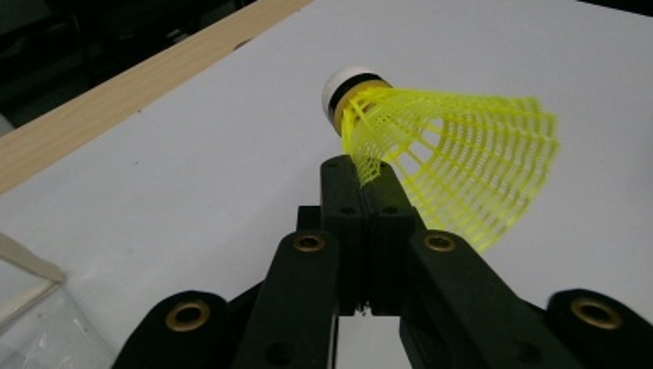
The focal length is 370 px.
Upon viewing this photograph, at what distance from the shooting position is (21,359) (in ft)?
0.571

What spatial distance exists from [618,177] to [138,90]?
397 millimetres

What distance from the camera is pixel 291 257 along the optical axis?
2.76 inches

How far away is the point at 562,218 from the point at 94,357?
26.4 centimetres

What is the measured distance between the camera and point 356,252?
0.083m

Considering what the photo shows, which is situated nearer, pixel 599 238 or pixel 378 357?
pixel 378 357

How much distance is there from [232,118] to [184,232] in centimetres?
10.4

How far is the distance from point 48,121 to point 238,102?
182mm

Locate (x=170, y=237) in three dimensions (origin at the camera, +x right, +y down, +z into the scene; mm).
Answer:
(-92, 31, 218)

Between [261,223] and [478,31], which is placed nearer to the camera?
[261,223]

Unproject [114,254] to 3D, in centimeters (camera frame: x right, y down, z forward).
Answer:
(-12.2, 4.0, 21.1)

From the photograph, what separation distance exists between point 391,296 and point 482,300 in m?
0.028

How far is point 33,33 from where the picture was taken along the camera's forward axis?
167.1 centimetres

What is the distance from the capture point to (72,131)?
0.320 m

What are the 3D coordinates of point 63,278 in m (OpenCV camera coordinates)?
(-0.145, 0.052, 0.202)

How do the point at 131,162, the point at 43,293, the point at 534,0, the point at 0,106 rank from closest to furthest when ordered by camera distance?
the point at 43,293 < the point at 131,162 < the point at 534,0 < the point at 0,106

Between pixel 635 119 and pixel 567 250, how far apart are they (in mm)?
145

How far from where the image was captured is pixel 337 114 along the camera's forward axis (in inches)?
5.08

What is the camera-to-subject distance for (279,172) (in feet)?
0.817

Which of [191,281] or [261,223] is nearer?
[191,281]

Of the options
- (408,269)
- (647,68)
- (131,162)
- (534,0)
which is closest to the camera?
(408,269)

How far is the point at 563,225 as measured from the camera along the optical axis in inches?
8.55

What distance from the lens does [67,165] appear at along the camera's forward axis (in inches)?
10.19
